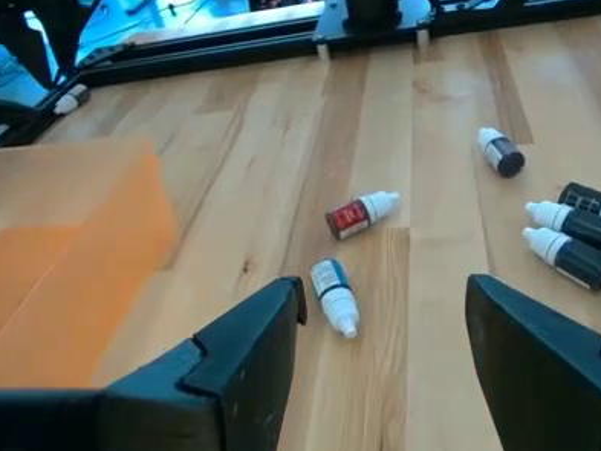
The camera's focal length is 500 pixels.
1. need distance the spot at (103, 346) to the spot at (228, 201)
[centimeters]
About 13.4cm
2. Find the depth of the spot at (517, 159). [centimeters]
About 30.9cm
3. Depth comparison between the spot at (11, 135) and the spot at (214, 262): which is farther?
The spot at (11, 135)
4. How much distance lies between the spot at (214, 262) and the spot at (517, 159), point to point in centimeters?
About 20.7cm
